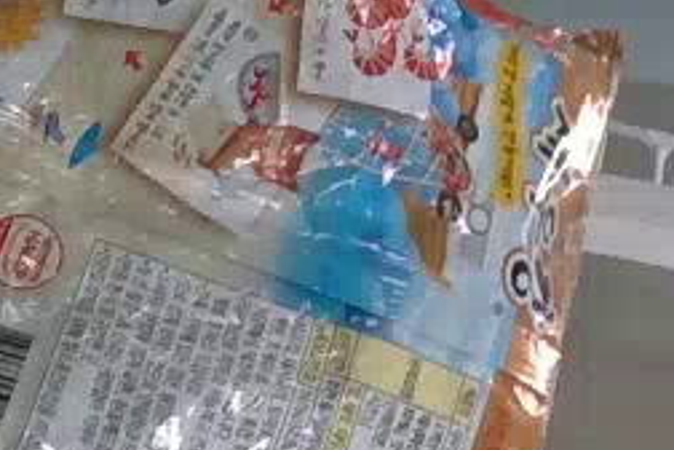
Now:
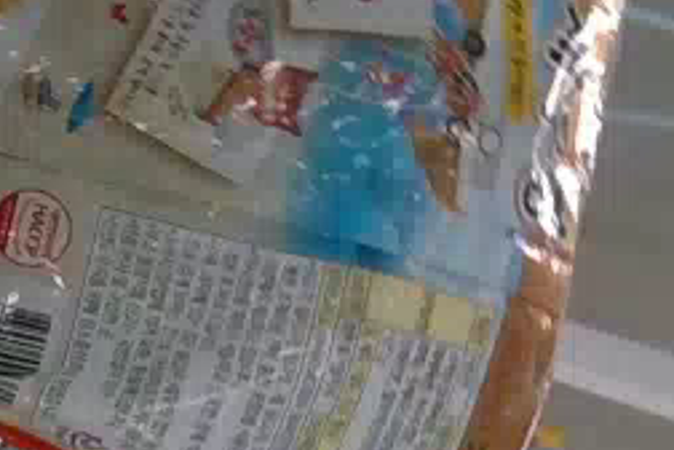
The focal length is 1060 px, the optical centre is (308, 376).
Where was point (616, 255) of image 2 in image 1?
hidden
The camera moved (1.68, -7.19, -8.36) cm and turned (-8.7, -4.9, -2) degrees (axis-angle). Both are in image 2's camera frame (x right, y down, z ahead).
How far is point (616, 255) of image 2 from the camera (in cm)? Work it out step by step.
Match in image 1: hidden, so can't triangulate
Depth ≈ 180.5 cm
